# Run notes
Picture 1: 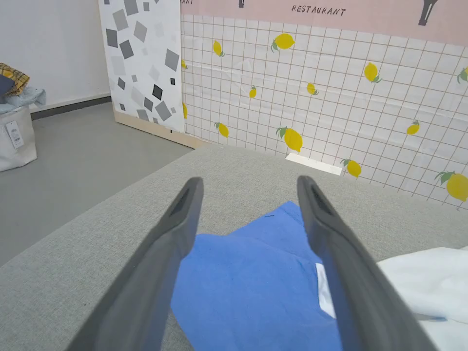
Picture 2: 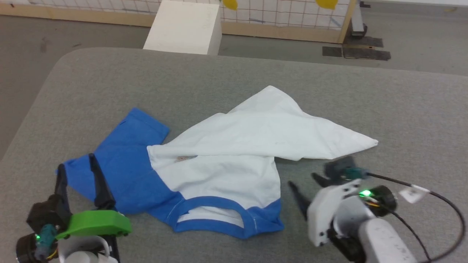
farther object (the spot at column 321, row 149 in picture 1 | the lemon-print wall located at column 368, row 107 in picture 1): The spot at column 321, row 149 in picture 1
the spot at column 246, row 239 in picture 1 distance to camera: 27.4 centimeters
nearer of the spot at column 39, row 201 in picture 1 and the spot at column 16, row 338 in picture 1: The spot at column 16, row 338 in picture 1
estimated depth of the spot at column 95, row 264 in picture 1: 26.1 centimeters
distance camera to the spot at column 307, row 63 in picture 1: 81.1 centimeters
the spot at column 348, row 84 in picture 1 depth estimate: 78.1 centimeters
